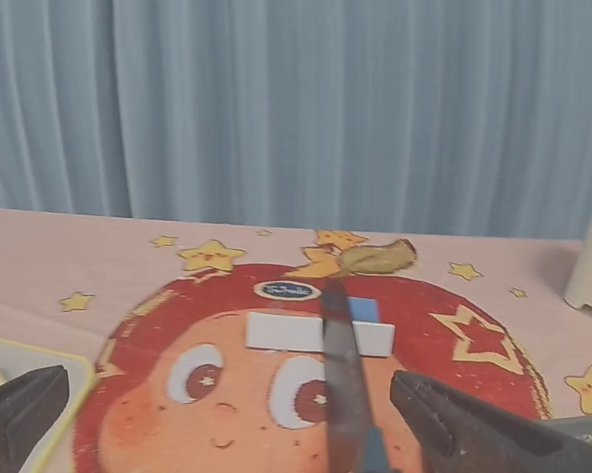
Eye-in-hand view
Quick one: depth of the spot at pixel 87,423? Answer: About 19.1cm.
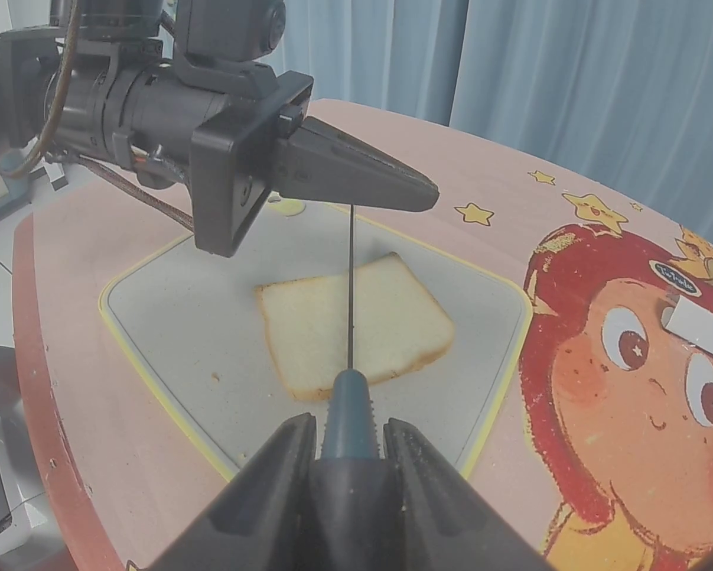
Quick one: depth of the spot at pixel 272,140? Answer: About 11.1cm.
